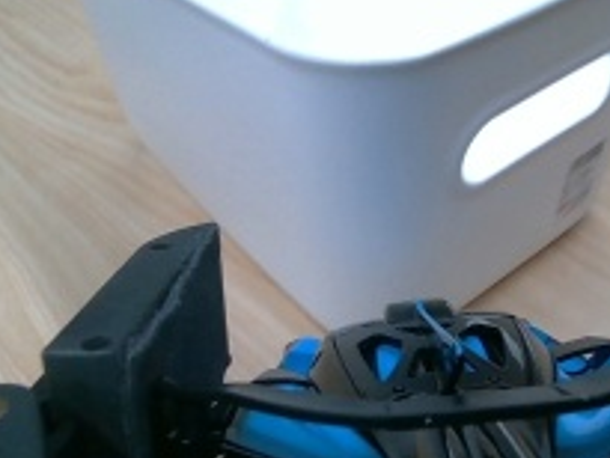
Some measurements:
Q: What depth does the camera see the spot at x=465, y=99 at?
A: 191 mm
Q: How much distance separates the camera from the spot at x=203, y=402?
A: 74 mm
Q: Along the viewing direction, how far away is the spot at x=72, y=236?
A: 359 mm
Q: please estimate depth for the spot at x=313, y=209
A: 227 mm
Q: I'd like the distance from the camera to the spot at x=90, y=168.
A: 401 mm
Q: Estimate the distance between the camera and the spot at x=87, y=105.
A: 453 mm
